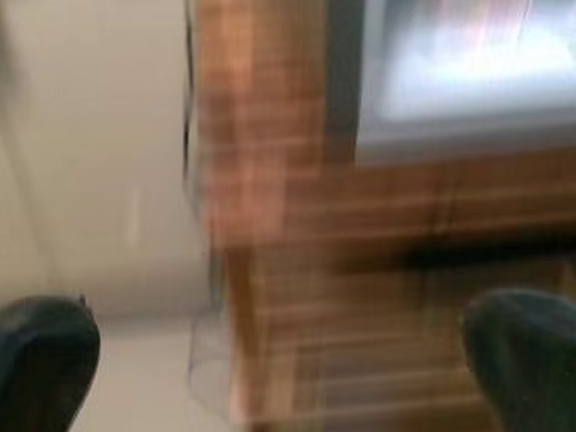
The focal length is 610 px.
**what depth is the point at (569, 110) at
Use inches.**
15.6 in

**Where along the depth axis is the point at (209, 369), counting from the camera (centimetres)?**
97.1 cm

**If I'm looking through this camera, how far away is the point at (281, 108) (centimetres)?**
45.5 cm

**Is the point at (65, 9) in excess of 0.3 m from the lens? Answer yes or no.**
yes

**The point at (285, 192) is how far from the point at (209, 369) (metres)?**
0.661 m

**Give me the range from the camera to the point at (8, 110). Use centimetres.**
76.0 cm

